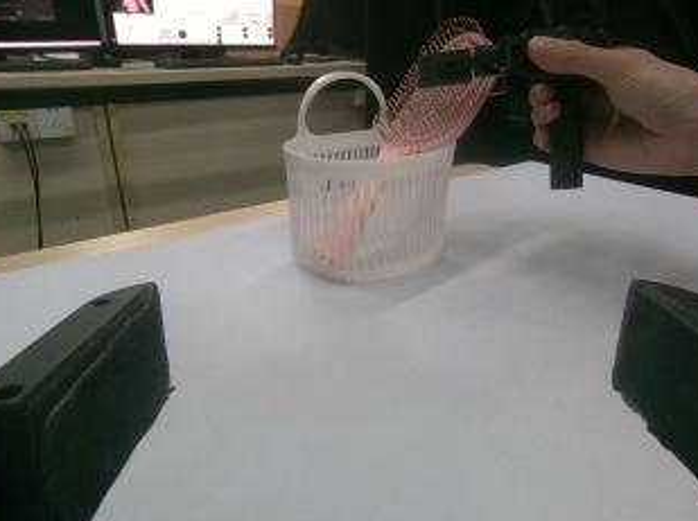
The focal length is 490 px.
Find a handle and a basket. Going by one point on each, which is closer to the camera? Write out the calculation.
Handle: pixel (355, 75), depth: about 37.8 cm
Basket: pixel (367, 201), depth: about 33.0 cm
Compare the depths: 33.0 < 37.8
Answer: basket
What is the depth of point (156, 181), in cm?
151.1
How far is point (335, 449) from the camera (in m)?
0.22
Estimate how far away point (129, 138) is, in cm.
141.7
